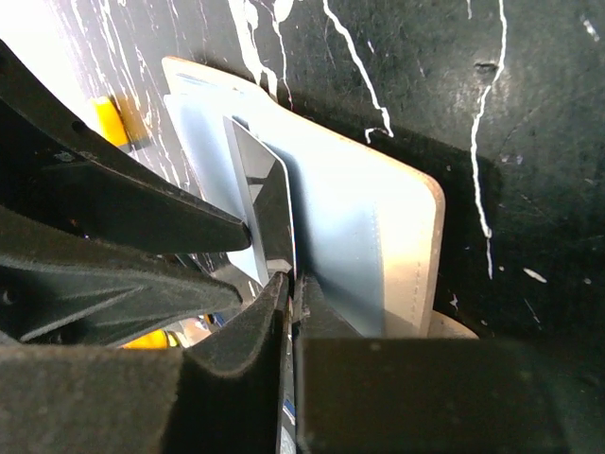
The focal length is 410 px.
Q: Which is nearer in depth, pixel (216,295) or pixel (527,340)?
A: pixel (527,340)
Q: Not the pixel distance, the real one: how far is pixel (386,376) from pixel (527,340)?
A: 69 mm
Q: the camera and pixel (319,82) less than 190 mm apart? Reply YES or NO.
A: YES
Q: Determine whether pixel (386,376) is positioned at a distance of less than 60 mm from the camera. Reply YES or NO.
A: YES
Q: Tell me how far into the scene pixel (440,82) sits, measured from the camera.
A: 78 mm
